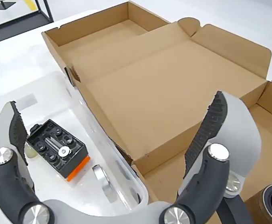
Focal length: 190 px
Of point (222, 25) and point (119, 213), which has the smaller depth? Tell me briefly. Point (119, 213) is in front.
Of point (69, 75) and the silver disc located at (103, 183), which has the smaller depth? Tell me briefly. The silver disc located at (103, 183) is in front.
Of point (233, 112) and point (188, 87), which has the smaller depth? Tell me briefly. Point (233, 112) is in front.
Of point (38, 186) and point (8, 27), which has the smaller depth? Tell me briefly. Point (38, 186) is in front.
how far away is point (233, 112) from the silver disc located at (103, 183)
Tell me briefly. Around 25.0 centimetres.
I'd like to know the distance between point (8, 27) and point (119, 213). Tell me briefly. Just about 159.5 centimetres.
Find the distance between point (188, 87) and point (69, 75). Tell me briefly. 24.4 centimetres or so.
